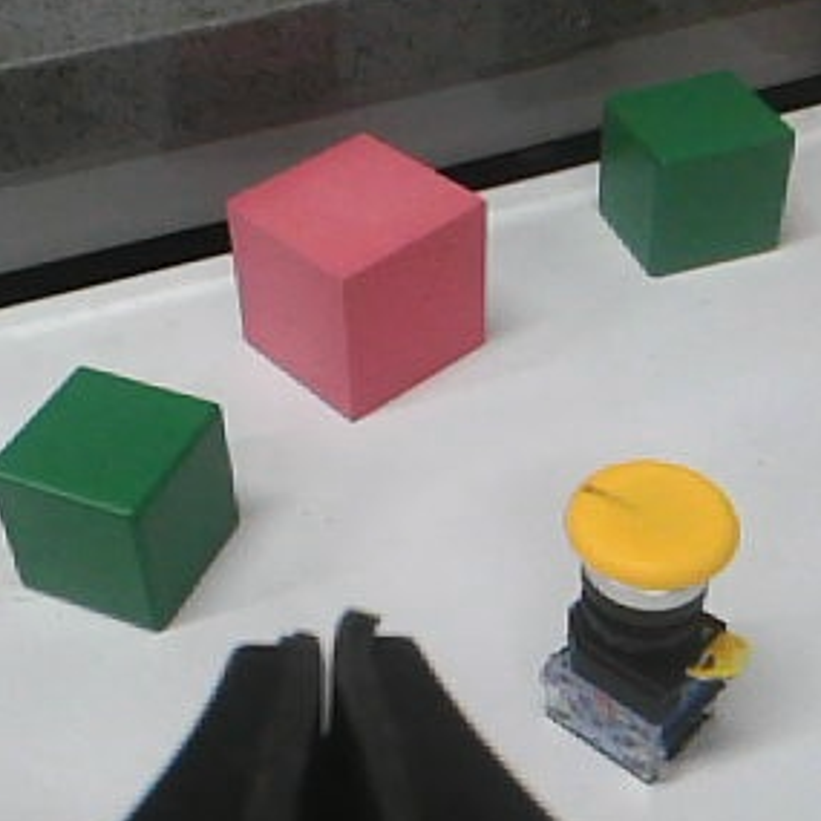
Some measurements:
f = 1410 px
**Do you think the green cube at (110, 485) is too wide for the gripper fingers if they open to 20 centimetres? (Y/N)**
N

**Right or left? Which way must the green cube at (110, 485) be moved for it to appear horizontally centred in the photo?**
right

